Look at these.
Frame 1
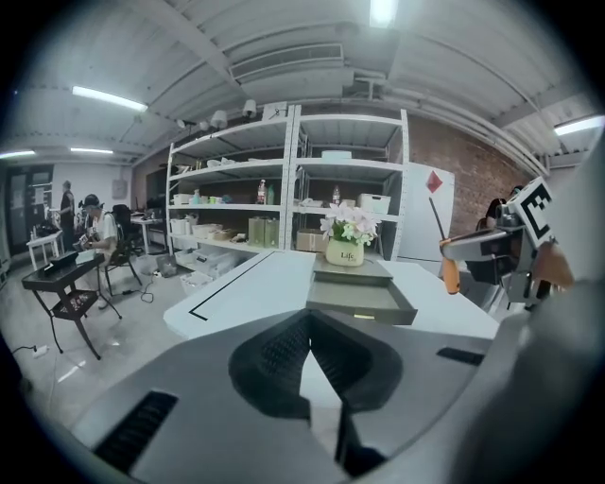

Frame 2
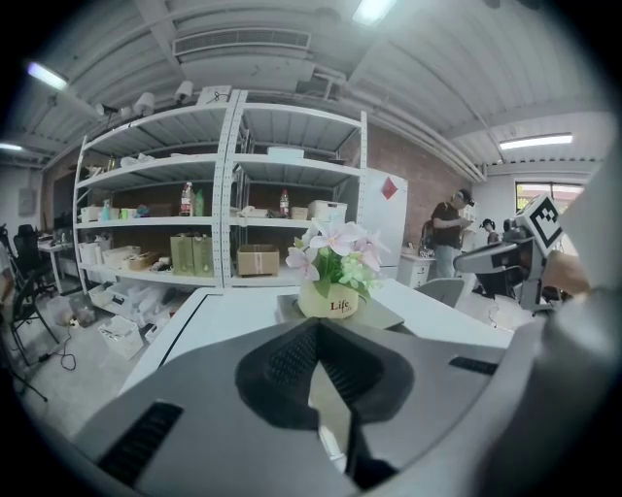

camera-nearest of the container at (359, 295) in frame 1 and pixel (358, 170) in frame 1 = the container at (359, 295) in frame 1
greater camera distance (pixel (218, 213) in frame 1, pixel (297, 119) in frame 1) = pixel (218, 213) in frame 1
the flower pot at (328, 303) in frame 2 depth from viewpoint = 0.25 m
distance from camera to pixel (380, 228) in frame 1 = 1.60 m
